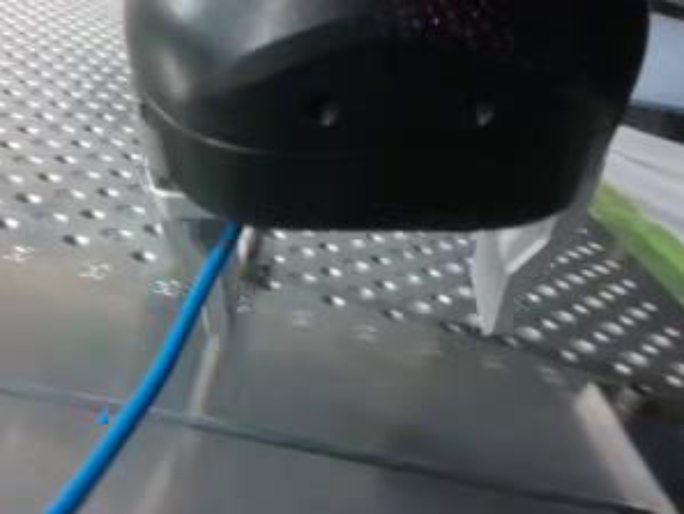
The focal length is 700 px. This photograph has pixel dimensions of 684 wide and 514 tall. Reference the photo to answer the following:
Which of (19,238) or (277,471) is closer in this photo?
(277,471)

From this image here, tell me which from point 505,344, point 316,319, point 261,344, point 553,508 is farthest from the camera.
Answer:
point 505,344

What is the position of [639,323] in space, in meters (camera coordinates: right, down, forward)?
(0.115, 0.026, 0.278)

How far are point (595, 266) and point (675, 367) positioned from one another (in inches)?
3.18

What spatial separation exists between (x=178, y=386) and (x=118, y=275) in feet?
0.16

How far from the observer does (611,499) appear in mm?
172

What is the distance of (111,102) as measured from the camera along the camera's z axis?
1.084 feet

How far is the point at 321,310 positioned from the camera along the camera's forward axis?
0.21 meters

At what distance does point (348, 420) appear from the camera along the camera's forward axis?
0.547 ft

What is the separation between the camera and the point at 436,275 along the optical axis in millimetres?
262

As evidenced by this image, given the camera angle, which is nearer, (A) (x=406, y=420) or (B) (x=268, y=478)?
(B) (x=268, y=478)

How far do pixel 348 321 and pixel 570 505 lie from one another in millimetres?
78

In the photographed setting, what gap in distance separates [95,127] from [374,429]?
0.633ft

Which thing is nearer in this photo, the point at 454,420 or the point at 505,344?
the point at 454,420

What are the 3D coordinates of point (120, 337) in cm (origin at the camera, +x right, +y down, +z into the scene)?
(-5.4, 2.0, 16.8)

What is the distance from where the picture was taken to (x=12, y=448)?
12.7 cm

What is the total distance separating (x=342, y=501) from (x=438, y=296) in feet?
0.38

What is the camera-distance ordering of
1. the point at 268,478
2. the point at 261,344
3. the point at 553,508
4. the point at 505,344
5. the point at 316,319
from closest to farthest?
the point at 268,478, the point at 553,508, the point at 261,344, the point at 316,319, the point at 505,344

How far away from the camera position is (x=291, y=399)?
167 millimetres

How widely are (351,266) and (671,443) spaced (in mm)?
111

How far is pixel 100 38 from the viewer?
440 millimetres

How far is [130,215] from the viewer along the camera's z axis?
228mm

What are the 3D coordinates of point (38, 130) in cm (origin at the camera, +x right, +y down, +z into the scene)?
(-11.9, -4.9, 27.1)
